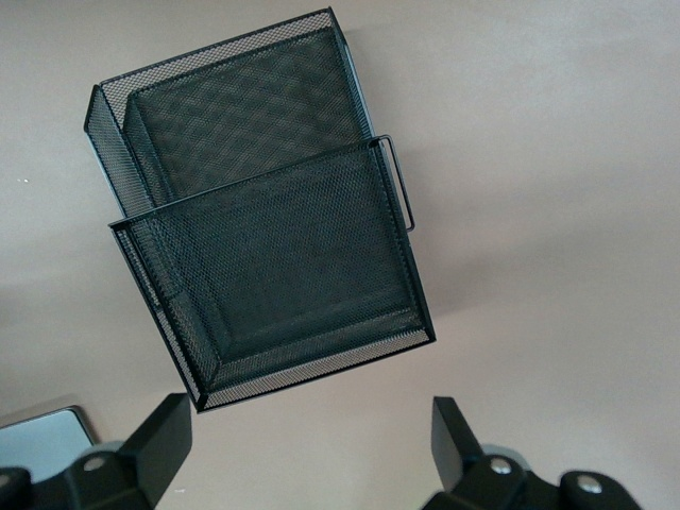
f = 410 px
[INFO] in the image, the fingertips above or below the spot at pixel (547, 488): Above.
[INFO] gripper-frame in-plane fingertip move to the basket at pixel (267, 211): Left 8 cm / up 7 cm.
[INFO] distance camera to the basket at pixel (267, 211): 50 cm.
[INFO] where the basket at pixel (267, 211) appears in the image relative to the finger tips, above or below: Above.
